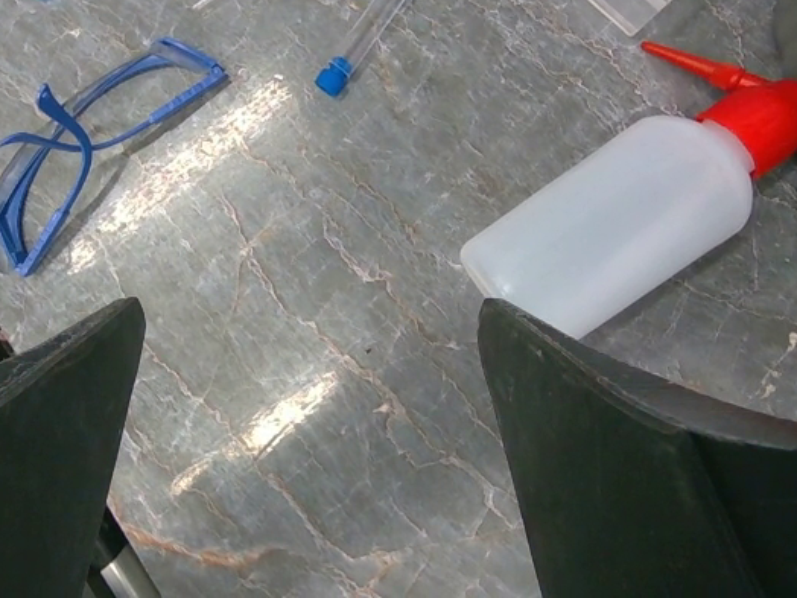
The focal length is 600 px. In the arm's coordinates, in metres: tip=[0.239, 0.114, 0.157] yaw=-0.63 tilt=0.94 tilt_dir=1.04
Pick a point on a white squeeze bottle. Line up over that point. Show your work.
White squeeze bottle: pixel (662, 194)
Spot straight below the gripper: (350, 295)
Error right in the picture ≈ 0.122 m
Error up in the picture ≈ 0.040 m
Picture right, in the arm's axes = (cos(yaw), sin(yaw)) = (cos(-0.63), sin(-0.63)) = (0.808, -0.589)
Picture up, in the arm's axes = (-sin(yaw), cos(yaw)) = (0.589, 0.808)
Move = error right × picture right + error up × picture up = 0.122 × (0.808, -0.589) + 0.040 × (0.589, 0.808) = (0.122, -0.040) m
Target = tip + move = (0.239, 0.114) + (0.122, -0.040) = (0.361, 0.074) m
Distance to move = √(0.122² + (-0.040)²) = 0.128 m
Lined up before moving (within 0.02 m)? 0.128 ≥ 0.02, so no
